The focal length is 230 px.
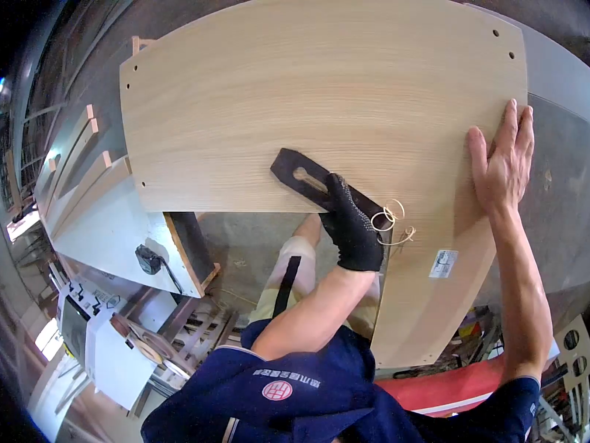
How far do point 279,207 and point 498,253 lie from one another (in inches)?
13.41

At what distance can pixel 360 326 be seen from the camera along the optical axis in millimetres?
522

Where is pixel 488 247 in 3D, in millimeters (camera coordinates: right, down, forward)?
(339, 47, 291)

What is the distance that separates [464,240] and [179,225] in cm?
56.5

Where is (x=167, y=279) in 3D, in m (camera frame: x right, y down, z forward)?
(-0.343, 0.152, 0.527)

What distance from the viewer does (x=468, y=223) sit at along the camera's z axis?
28.4cm

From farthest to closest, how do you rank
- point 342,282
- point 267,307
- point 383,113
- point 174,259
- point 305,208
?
point 267,307 > point 174,259 > point 305,208 > point 342,282 > point 383,113

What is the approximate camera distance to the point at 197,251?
51.9 cm

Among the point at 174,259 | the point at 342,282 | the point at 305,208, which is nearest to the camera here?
the point at 342,282

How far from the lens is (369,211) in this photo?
0.303m

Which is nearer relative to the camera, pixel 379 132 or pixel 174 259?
pixel 379 132

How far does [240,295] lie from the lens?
1630 mm

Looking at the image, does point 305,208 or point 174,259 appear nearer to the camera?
point 305,208

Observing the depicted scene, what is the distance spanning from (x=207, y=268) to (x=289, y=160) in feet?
1.307

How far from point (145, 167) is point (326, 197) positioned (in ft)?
1.124

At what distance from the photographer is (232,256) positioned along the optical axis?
1.509 meters

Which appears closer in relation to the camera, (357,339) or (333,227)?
(333,227)

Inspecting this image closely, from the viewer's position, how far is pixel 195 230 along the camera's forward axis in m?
0.515

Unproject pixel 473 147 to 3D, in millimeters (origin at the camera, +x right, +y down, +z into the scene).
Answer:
(228, -98, 214)

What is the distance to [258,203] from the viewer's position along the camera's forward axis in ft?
1.135

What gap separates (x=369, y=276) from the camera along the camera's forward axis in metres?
0.302

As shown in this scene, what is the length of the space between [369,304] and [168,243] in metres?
0.533

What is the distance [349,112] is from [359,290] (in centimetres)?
24.1
